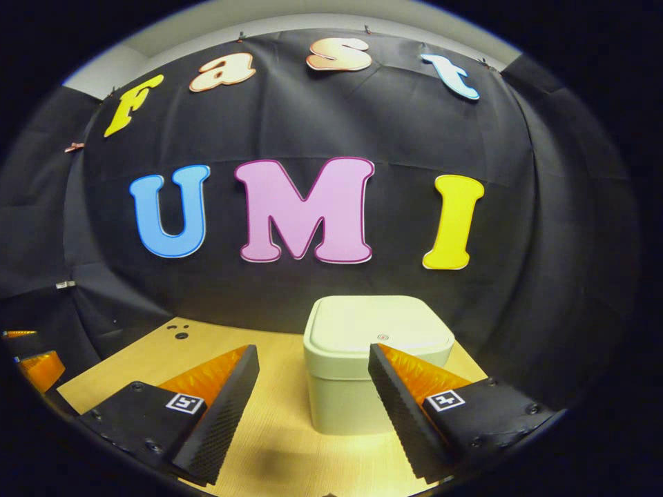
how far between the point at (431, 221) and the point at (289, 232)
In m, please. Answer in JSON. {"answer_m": 0.375}
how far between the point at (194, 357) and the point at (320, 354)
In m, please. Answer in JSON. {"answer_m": 0.560}
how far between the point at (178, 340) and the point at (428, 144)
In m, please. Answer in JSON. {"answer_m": 1.049}
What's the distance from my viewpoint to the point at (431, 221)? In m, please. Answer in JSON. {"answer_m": 0.544}
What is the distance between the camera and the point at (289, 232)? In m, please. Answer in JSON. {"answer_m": 0.558}
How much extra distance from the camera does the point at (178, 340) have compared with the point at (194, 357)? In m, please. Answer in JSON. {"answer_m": 0.078}
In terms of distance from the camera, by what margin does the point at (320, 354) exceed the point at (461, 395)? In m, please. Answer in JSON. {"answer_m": 0.163}
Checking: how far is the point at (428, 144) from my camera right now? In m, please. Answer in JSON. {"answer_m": 0.478}
